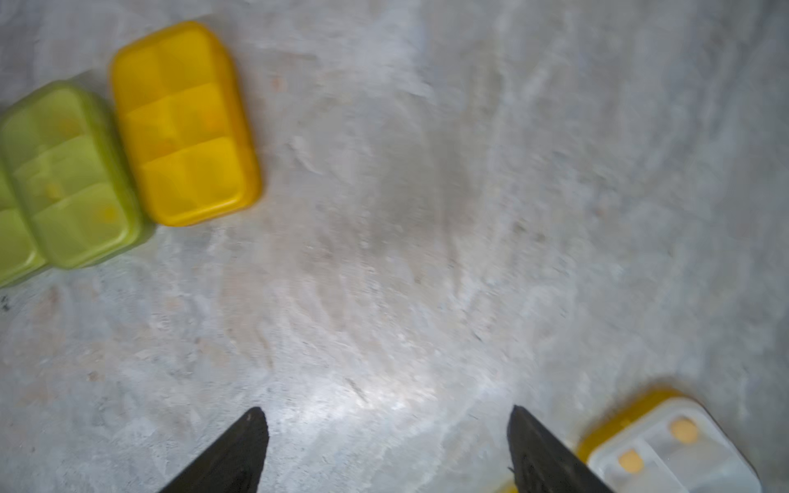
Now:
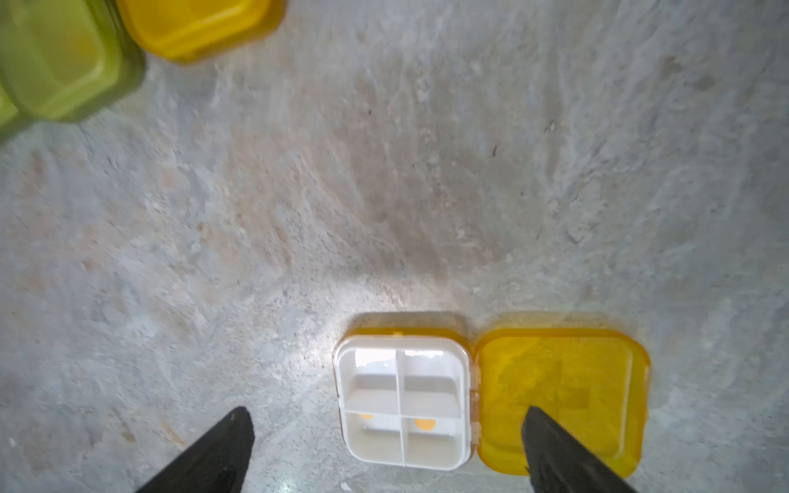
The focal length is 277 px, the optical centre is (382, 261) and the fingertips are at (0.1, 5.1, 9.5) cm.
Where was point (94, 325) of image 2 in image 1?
[93, 429]
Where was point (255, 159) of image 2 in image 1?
[243, 288]
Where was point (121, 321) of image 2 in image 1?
[120, 424]
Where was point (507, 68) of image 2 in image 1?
[419, 228]
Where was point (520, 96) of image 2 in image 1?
[429, 245]
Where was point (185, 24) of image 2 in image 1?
[194, 208]
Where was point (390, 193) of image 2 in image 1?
[347, 310]
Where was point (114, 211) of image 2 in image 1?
[121, 331]
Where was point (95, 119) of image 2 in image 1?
[110, 261]
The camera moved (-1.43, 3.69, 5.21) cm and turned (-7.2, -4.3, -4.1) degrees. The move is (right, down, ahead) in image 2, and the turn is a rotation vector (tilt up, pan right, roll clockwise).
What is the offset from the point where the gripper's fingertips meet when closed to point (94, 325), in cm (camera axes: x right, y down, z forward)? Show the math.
Match in image 1: (93, 429)
Lens distortion: small
Without the rotation = (93, 429) rotated by (7.2, 4.3, 4.1) degrees = (139, 358)
Disparity in x = 139 − 94 = 45 px
Pixels from centre = 139 − 382 = -243 px
Depth = (focal length × move right − pixels from centre × move ahead) ÷ disparity = (277 × (-1.43) − (-243) × 5.21) ÷ 45 = (-396.11 − (-1266.03)) ÷ 45 = 869.92 ÷ 45 = 19.3 cm
Right of the camera ≈ -20.1 cm
Down from the camera ≈ 4.1 cm
From the fingertips = (right, down, depth) − fingertips = (-20.1, 4.1, 19.3) − (0.1, 5.1, 9.5) = (-20.2, -1.0, 9.8) cm
Is that point where the fingertips would close? no
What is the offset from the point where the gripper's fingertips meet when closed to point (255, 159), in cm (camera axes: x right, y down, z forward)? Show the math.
Match in image 1: (243, 288)
Lens distortion: small, but non-square pixels can throw off triangulation
Depth ≈ 14.6 cm
Right of the camera ≈ -6.7 cm
Down from the camera ≈ -5.0 cm
From the fingertips = (right, down, depth) − fingertips = (-6.7, -5.0, 14.6) − (0.1, 5.1, 9.5) = (-6.8, -10.1, 5.1) cm
Is that point where the fingertips would close? no
